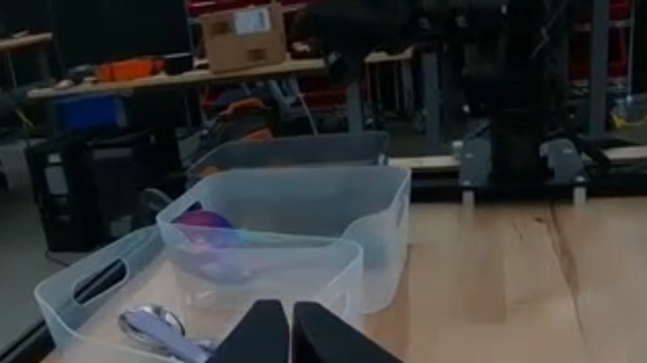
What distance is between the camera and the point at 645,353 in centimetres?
44.1

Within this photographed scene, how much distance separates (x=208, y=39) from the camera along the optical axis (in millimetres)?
2802

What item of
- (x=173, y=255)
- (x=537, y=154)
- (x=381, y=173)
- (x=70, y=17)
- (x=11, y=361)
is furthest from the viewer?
(x=70, y=17)

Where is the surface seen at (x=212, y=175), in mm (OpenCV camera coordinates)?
(-110, -6, 647)

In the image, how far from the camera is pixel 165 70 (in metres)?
3.06

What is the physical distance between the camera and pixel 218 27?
2.79 m

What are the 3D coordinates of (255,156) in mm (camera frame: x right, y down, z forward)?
(-73, -25, 702)

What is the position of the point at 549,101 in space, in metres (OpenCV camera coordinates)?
(0.220, -0.078, 0.696)

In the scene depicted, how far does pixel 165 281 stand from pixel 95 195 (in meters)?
2.60

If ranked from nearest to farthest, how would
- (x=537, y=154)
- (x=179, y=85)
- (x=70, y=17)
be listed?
(x=537, y=154) → (x=179, y=85) → (x=70, y=17)

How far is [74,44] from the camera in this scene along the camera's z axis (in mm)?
4704

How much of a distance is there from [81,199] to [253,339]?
10.180 ft

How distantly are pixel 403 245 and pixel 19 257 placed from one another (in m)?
2.90

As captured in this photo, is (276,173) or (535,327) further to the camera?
(276,173)

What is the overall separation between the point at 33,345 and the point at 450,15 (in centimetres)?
43.0

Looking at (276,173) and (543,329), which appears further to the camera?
(276,173)

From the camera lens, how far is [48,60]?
4.38 metres

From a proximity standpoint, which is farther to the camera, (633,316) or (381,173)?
(381,173)

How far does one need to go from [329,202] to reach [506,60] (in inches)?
8.72

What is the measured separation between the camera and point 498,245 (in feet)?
2.05

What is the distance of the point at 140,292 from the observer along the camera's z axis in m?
0.55

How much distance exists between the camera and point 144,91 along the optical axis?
294.9 centimetres

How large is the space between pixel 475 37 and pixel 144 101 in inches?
112.97
